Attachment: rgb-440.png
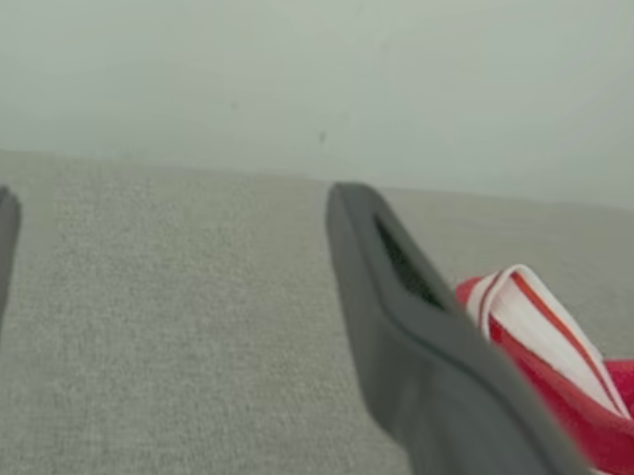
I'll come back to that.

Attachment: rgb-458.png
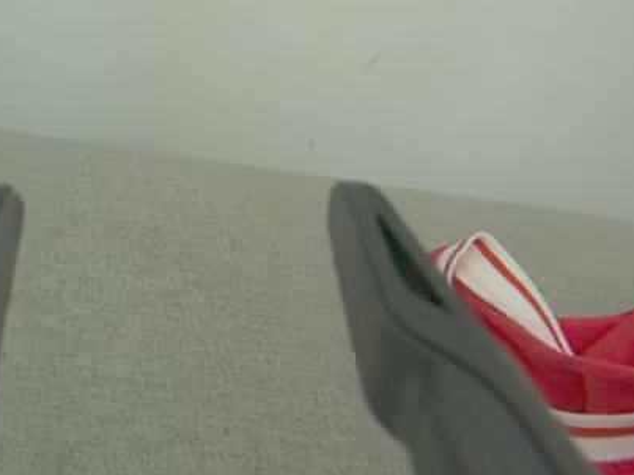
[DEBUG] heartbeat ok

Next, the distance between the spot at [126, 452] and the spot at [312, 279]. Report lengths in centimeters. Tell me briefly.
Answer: 13.3 cm or so.
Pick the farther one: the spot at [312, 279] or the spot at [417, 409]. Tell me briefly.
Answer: Farther: the spot at [312, 279]
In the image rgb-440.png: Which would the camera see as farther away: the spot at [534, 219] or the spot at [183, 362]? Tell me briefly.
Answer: The spot at [534, 219], by depth.
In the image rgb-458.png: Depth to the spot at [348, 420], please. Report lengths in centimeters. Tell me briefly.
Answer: 28.4 cm, roughly.
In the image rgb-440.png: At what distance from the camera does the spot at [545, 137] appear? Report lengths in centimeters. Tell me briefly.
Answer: Approximately 79.1 cm.
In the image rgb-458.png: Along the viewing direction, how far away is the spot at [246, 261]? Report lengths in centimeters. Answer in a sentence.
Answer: It's 34.6 cm away.
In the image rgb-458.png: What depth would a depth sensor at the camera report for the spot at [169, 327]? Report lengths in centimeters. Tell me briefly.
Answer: Roughly 29.0 cm.
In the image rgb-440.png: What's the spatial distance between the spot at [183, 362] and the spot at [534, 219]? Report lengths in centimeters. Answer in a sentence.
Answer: I'd say 26.5 cm.
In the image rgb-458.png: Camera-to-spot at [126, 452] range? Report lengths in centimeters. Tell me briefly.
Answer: Somewhere near 24.0 cm.
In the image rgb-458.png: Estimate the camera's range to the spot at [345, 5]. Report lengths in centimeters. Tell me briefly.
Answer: Somewhere near 66.8 cm.
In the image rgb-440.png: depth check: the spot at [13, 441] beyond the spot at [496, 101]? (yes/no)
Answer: No.
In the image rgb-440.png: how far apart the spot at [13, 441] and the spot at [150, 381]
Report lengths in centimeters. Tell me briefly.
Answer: About 5.1 cm.
